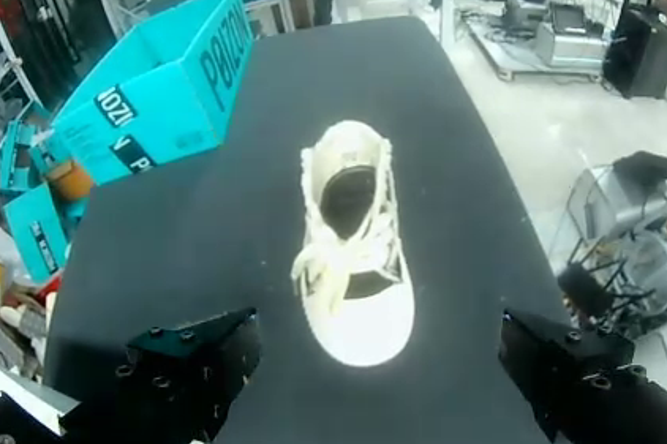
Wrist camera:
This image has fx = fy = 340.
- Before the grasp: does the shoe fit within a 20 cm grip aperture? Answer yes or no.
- Yes.
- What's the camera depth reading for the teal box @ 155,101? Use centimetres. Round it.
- 37 cm.
